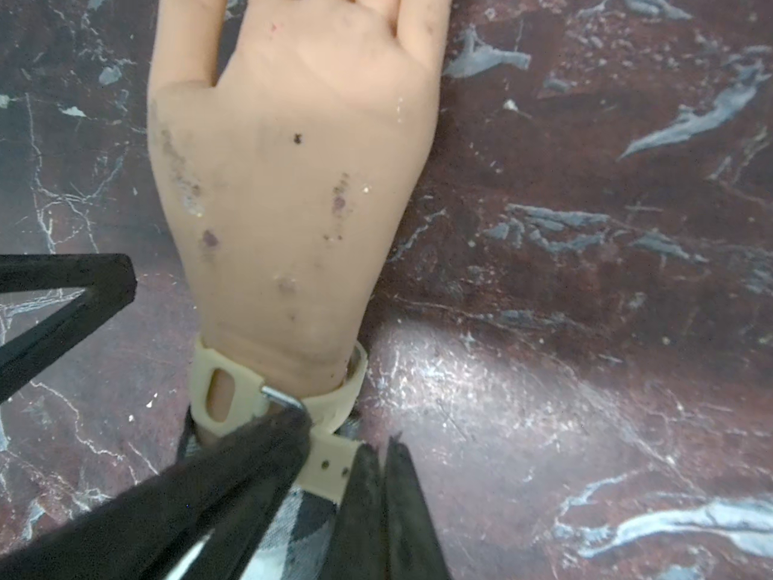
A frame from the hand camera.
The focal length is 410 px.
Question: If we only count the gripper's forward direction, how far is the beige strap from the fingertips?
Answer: 0.2 inches

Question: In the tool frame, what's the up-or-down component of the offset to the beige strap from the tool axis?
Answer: 0.5 inches down

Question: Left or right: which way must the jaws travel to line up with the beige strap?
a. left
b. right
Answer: a.

